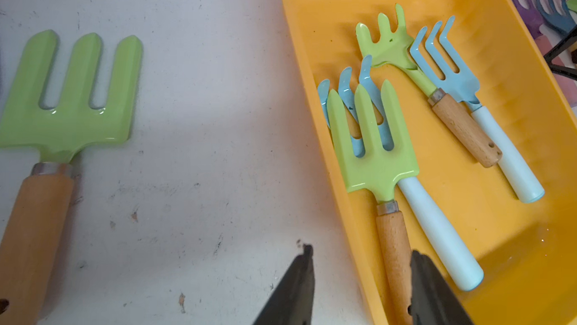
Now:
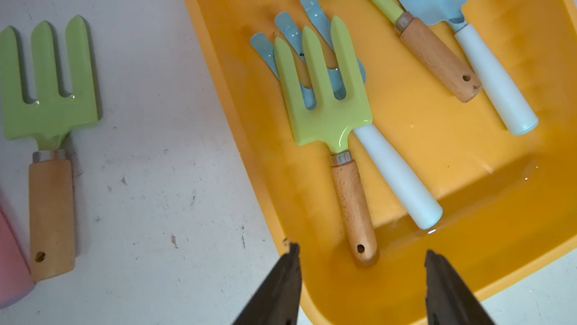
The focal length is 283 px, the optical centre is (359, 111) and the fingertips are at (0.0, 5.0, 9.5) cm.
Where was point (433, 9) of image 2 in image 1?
[454, 92]
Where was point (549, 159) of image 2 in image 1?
[555, 227]
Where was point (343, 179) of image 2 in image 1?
[394, 228]
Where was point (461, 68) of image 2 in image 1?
[485, 137]
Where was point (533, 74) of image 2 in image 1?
[533, 151]
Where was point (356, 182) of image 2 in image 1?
[405, 232]
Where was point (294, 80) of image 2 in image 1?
[345, 129]
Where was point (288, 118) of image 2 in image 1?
[339, 163]
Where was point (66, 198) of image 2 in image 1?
[58, 228]
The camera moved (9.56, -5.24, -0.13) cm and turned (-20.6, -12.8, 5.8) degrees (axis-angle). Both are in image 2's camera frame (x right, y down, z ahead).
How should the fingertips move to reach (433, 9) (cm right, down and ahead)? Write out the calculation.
Match in image 1: (454, 92)
Lens distortion: small
With the camera's turn undone = (454, 92) rotated by (20.6, 12.8, -5.8) degrees = (539, -43)
Shift in x = 539 - 433 = 106 px
Pixels from centre = 539 - 359 = 180 px
Depth = (focal length * move right - pixels from centre * move ahead) / shift = (283 * 9.56 - 180 * (-0.13)) / 106 = (2705.48 - (-23.4)) / 106 = 2728.88 / 106 = 25.7 cm
Right of the camera: about 6.8 cm
Down from the camera: about -8.7 cm
Offset = (right, down, depth) - fingertips = (6.8, -8.7, 25.7) - (0.0, 5.0, 9.5) = (6.8, -13.7, 16.2) cm
Between the fingers? no
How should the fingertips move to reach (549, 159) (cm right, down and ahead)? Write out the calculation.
Match in image 1: (555, 227)
Lens distortion: small
With the camera's turn undone = (555, 227) rotated by (20.6, 12.8, -5.8) degrees = (655, 105)
Shift in x = 655 - 549 = 106 px
Pixels from centre = 655 - 359 = 296 px
Depth = (focal length * move right - pixels from centre * move ahead) / shift = (283 * 9.56 - 296 * (-0.13)) / 106 = (2705.48 - (-38.48)) / 106 = 2743.96 / 106 = 25.9 cm
Right of the camera: about 17.4 cm
Down from the camera: about 4.1 cm
Offset = (right, down, depth) - fingertips = (17.4, 4.1, 25.9) - (0.0, 5.0, 9.5) = (17.4, -0.9, 16.4) cm
Between the fingers? no
